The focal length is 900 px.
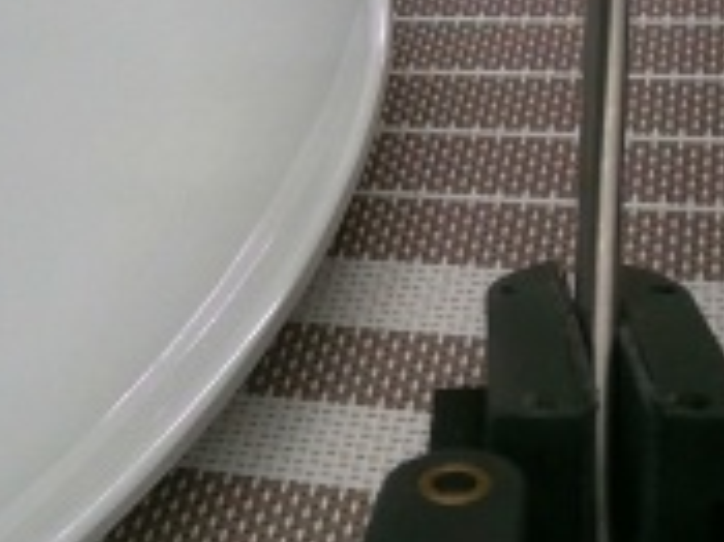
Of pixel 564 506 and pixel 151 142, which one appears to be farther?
pixel 151 142

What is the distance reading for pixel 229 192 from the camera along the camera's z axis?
0.139 metres

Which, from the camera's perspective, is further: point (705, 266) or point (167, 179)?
point (167, 179)

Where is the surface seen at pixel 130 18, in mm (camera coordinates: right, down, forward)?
(-41, -46, 172)

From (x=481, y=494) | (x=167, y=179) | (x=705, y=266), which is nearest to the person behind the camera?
(x=481, y=494)

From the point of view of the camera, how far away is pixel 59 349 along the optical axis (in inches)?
5.25

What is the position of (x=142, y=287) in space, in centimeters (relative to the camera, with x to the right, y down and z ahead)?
(-3.0, 0.2, 13.5)

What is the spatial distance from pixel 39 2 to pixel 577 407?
0.479 feet

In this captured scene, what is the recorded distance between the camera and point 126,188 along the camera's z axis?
5.82 inches

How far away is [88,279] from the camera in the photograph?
0.457ft

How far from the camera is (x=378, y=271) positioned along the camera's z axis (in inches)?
5.13

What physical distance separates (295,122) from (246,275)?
3.3 cm

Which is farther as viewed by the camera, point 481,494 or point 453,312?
point 453,312

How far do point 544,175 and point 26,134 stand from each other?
0.088 meters

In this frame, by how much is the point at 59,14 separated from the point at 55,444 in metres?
0.090

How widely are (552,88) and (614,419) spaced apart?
7.3cm

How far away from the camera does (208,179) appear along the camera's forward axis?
0.142 metres

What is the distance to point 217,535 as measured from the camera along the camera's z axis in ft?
0.376

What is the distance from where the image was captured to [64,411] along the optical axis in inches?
4.97

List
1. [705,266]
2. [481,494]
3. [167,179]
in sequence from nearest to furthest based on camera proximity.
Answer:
[481,494]
[705,266]
[167,179]

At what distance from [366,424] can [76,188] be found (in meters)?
0.065

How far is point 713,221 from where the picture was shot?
0.120 meters

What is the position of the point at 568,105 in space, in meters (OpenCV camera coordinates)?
(0.033, -0.026, 0.138)
